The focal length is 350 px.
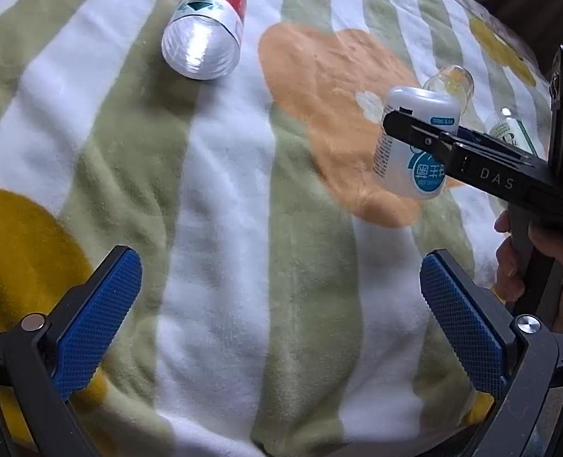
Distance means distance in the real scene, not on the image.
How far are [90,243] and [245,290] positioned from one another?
9.9cm

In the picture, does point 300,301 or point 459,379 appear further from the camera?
point 459,379

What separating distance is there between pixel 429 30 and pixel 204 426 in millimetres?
649

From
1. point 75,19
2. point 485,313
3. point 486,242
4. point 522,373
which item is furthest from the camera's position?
point 486,242

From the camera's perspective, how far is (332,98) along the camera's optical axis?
33.7 cm

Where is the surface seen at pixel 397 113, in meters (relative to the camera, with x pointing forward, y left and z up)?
(0.218, -0.080, 0.076)

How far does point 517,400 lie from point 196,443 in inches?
7.31

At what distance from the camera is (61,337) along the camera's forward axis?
6.9cm

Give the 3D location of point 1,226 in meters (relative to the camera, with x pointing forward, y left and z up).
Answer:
(0.152, 0.159, -0.009)

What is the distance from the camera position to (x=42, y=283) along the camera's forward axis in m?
0.158

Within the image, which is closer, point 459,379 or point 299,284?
point 299,284

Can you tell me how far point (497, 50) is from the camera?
0.587 meters

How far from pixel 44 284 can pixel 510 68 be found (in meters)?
0.855

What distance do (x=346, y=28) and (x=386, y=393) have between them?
437 mm

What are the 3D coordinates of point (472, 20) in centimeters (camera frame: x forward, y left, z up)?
(58.2, -43.2, 43.7)

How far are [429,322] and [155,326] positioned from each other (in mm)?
209

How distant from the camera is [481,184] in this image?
17.2 cm

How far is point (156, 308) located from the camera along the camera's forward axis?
19.8 cm

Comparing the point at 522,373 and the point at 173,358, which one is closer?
the point at 522,373

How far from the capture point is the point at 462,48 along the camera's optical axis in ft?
1.714

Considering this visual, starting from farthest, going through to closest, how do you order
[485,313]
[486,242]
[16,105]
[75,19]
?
[486,242] → [75,19] → [16,105] → [485,313]

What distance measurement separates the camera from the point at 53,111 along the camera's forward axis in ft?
0.629

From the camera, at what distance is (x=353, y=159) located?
30.9 centimetres
